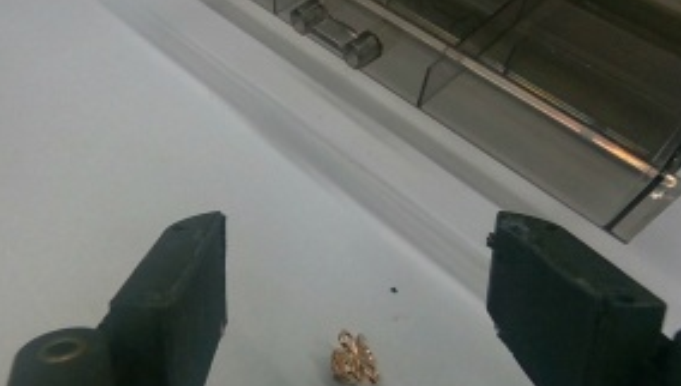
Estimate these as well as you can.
How far is the spot at pixel (212, 109) from the spot at pixel (360, 365)? In inches, please. Just the number. 4.8
How far off is the spot at pixel (449, 272) from the spot at pixel (598, 80)? In inches, please. Just the number. 4.0
If I'm looking through this camera, how far away is the spot at pixel (449, 272)? In inches, please. Just the number. 7.2
